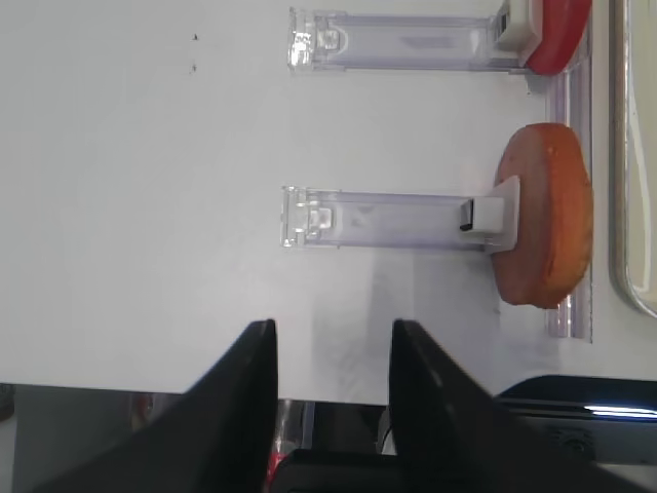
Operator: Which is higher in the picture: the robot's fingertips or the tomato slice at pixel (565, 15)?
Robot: The tomato slice at pixel (565, 15)
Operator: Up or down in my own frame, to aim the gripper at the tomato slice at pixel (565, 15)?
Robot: Up
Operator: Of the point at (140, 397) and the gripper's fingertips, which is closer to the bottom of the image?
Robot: The point at (140, 397)
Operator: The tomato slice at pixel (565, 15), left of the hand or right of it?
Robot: Right
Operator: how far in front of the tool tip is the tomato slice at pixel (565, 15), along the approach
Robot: Roughly 16.7 cm
